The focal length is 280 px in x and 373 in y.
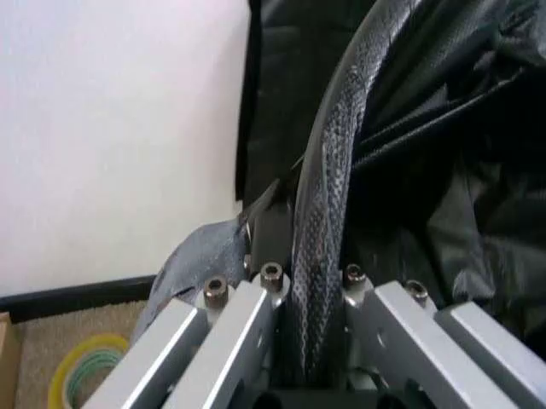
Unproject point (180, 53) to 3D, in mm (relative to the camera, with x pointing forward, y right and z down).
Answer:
(391, -129, -164)

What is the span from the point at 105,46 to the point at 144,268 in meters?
0.311

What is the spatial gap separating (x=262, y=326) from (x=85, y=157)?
438mm

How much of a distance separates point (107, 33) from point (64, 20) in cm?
4.5

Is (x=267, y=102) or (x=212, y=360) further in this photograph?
(x=267, y=102)

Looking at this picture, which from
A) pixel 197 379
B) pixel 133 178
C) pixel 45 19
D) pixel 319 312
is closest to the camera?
pixel 197 379

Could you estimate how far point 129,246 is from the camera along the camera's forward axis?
50.8 cm

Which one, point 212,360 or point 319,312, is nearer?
point 212,360

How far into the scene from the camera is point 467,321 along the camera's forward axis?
0.074 meters

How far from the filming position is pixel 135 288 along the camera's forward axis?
1.767ft

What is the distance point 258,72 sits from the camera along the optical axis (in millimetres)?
395

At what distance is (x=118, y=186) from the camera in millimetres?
449

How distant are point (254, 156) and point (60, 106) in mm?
275

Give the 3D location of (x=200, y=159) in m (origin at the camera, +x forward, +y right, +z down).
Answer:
(0.478, -0.121, -0.061)

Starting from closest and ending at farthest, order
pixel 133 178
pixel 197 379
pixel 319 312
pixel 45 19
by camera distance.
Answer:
pixel 197 379, pixel 319 312, pixel 45 19, pixel 133 178

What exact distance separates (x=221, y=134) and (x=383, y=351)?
423mm

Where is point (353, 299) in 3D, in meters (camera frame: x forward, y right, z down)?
(0.093, 0.028, 0.023)

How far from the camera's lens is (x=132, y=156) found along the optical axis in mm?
435

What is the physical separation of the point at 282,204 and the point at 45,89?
15.61 inches

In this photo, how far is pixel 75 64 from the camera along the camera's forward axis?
0.356 meters

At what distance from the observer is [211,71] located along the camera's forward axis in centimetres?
41.5

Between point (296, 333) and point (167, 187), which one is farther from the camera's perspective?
point (167, 187)

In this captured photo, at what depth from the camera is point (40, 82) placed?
1.156 ft
